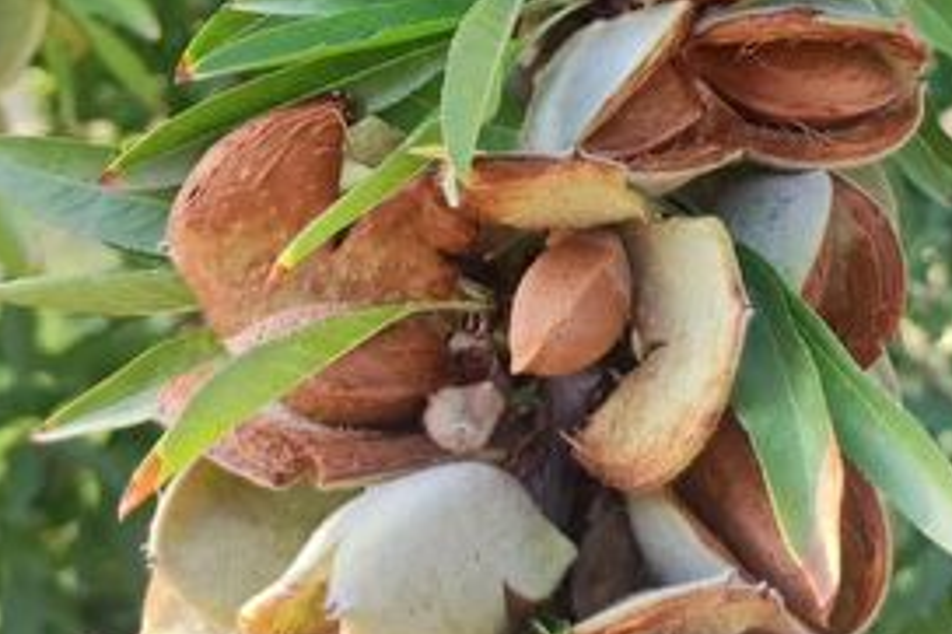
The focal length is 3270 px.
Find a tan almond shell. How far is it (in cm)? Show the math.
Pixel: (673, 355)
Edge pixels: (631, 492), (708, 218)
Size in pixels = √((708 - 631)² + (492 - 218)²) = 285 px
Actual size ≈ 3.9 cm
Depth = focal length × actual size / size in pixels = 3270 × 3.9 / 285 = 44.7 cm
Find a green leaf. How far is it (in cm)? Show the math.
Pixel: (264, 383)
Edge pixels: (127, 495), (460, 302)
Size in pixels = √((460 - 127)² + (495 - 302)²) = 385 px
Actual size ≈ 5.2 cm
Depth = focal length × actual size / size in pixels = 3270 × 5.2 / 385 = 44.2 cm
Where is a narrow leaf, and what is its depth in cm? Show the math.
Pixel: (782, 404)
Edge pixels: (754, 253), (803, 551)
Size in pixels = √((803 - 754)² + (551 - 253)²) = 302 px
Actual size ≈ 4.2 cm
Depth = focal length × actual size / size in pixels = 3270 × 4.2 / 302 = 45.5 cm
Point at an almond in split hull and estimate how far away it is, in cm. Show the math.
Pixel: (803, 82)
Edge pixels: (698, 71), (897, 85)
Size in pixels = √((897 - 698)² + (85 - 71)²) = 199 px
Actual size ≈ 2.9 cm
Depth = focal length × actual size / size in pixels = 3270 × 2.9 / 199 = 47.7 cm
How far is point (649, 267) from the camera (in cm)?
46.5
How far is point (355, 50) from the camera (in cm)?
50.3
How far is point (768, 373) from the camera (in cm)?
46.2
